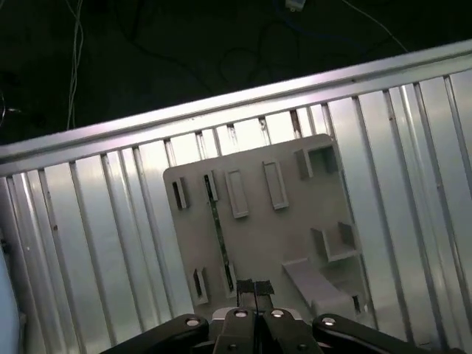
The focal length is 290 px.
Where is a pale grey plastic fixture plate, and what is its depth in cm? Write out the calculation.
Position in the image: (289, 232)
Opposite edges: (183, 261), (351, 224)
Size in the image = sqrt((351 - 183)**2 + (261 - 224)**2) = 172 px
True size ~ 19.9 cm
Depth = focal length * true size / size in the image = 290 * 19.9 / 172 = 33.6 cm
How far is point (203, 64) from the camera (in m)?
1.17
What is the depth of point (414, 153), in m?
0.36
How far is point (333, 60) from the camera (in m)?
1.18
